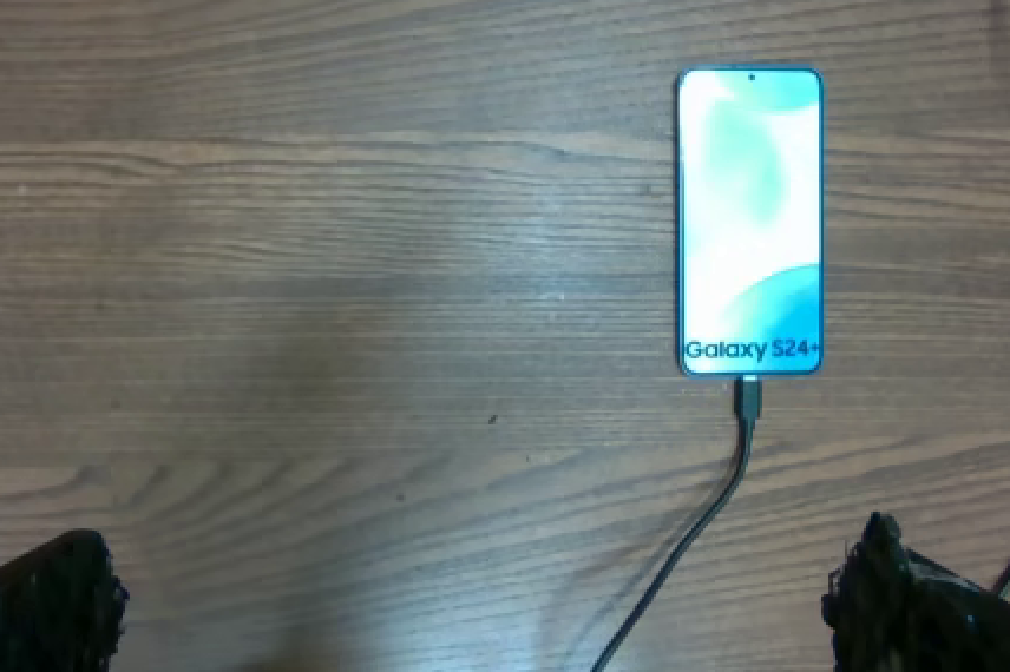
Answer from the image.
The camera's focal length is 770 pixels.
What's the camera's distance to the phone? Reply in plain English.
Its depth is about 39.1 cm.
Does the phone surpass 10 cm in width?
Nope
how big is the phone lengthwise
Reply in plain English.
I'd guess 15.7 cm.
